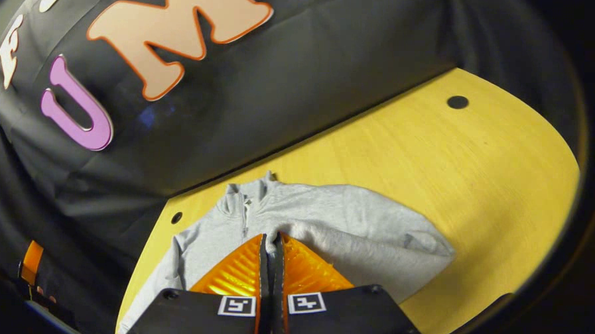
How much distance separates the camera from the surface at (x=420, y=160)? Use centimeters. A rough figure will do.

32 centimeters

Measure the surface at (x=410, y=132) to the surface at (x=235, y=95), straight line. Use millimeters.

407 millimeters

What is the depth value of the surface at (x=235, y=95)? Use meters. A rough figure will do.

0.48 meters

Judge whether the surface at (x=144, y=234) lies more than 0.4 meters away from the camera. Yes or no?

yes

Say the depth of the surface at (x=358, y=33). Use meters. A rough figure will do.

0.40 meters

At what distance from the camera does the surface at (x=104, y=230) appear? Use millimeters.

533 millimeters

